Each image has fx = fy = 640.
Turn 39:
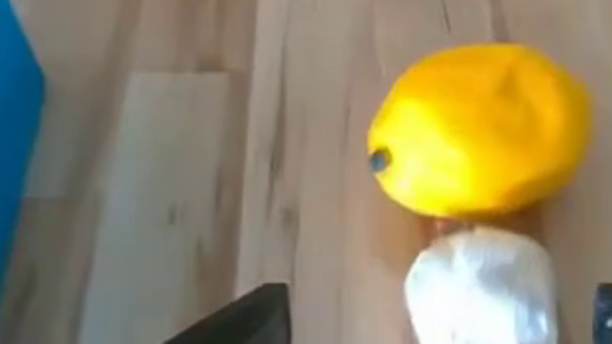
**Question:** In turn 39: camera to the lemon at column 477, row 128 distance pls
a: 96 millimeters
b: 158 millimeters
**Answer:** b

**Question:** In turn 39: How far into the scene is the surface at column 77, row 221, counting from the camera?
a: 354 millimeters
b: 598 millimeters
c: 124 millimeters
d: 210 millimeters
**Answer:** d

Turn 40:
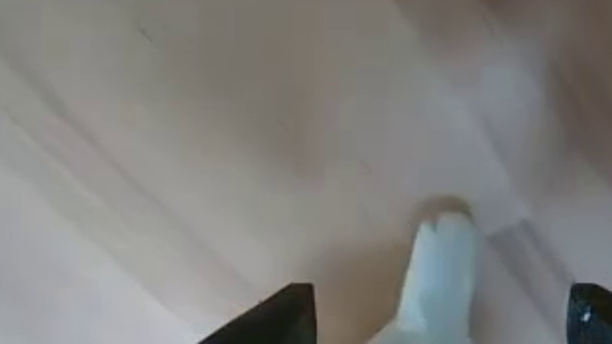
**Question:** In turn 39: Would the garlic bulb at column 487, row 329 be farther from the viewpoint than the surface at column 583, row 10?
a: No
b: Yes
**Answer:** a

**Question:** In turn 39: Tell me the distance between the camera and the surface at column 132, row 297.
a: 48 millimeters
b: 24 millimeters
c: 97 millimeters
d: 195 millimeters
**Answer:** d

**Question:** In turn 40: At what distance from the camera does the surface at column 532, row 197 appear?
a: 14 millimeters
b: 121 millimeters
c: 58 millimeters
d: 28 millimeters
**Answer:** b

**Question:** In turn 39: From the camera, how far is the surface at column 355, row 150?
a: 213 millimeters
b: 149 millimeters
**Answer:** a

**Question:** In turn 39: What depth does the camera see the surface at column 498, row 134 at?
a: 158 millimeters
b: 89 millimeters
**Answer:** a

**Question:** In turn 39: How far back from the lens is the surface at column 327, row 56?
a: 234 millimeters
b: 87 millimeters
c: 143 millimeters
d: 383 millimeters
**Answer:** a

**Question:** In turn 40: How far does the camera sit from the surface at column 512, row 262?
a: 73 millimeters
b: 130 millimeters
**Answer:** b

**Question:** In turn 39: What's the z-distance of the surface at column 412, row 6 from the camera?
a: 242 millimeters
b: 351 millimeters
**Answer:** a

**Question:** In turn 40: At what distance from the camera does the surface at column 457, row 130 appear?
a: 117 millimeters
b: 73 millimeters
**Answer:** a

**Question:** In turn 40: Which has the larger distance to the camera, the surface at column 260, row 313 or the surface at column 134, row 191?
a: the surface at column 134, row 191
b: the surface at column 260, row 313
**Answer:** a

